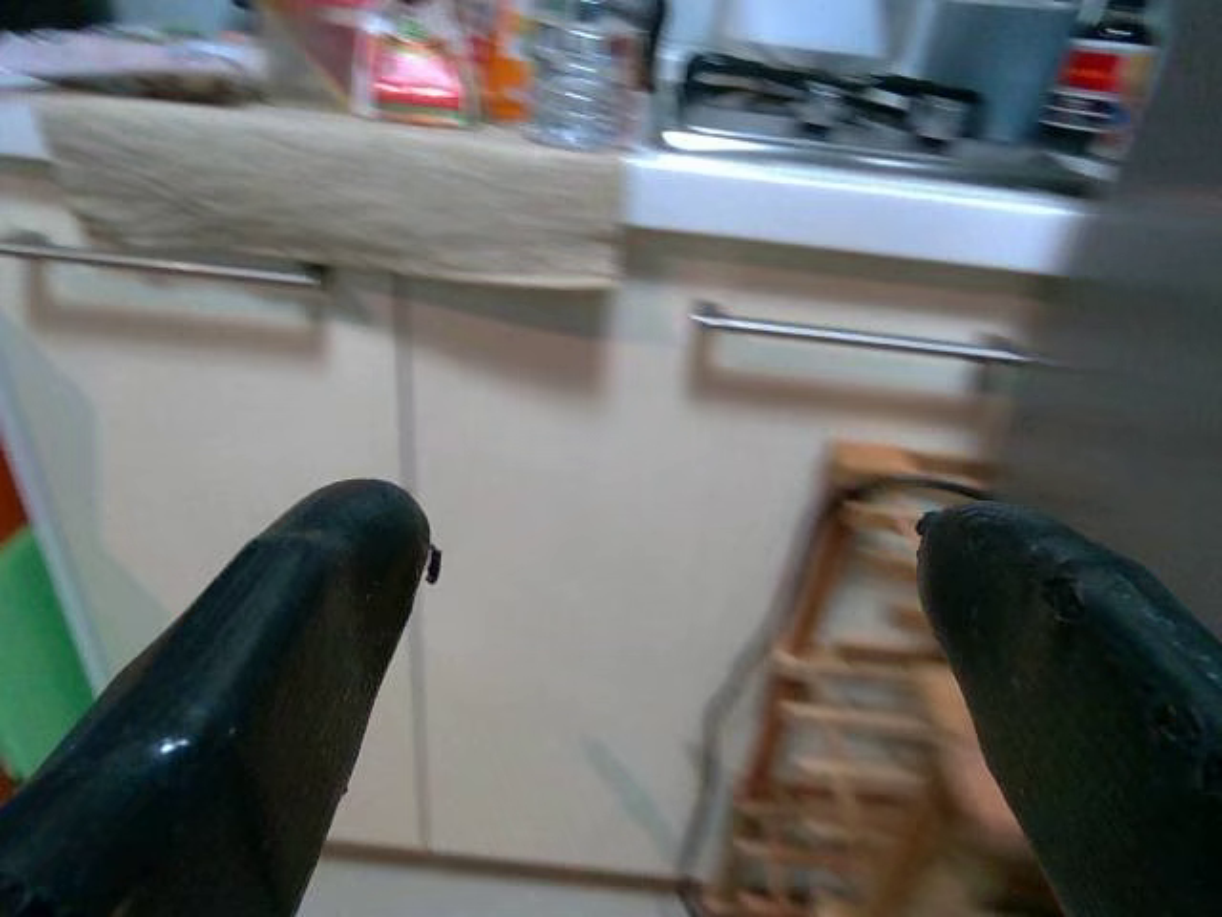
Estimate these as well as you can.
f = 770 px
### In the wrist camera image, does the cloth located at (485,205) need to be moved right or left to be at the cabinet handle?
right

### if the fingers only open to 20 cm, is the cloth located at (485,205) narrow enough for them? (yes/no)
Yes.

